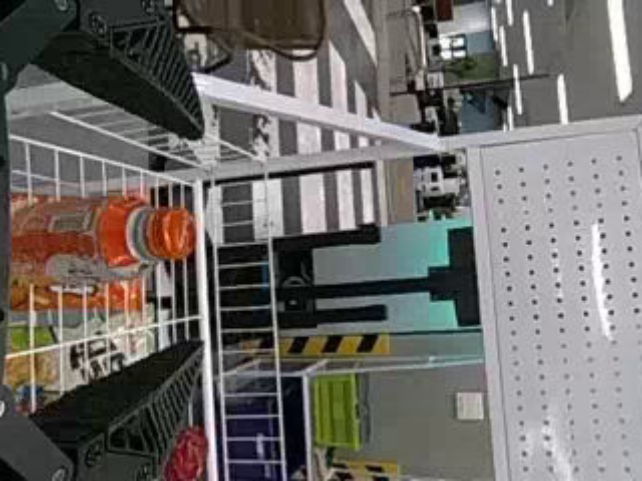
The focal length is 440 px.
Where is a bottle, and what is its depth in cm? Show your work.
Location: (87, 241)
Endpoints: (101, 200), (104, 282)
Span in the image = √((104 − 101)² + (282 − 200)²) = 82 px
Real span ≈ 6.0 cm
Depth = focal length × real span ÷ span in the image = 440 × 6.0 ÷ 82 = 32.2 cm
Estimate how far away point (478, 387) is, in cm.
202.7
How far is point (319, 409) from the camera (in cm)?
189.5
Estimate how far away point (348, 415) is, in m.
1.87
